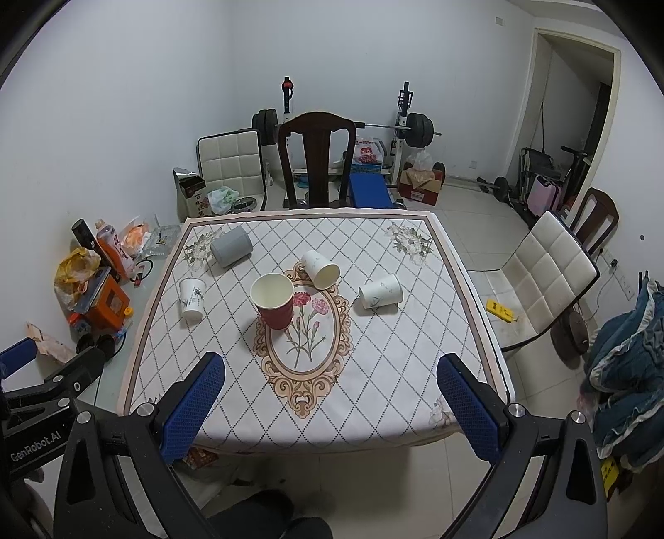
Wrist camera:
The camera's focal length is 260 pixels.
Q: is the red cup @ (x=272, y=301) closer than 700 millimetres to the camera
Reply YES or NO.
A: YES
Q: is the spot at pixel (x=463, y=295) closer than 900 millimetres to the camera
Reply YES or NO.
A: YES
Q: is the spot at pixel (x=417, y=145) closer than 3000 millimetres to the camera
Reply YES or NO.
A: YES
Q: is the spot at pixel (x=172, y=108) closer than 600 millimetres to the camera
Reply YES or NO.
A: NO
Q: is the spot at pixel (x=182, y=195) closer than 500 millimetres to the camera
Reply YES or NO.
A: NO
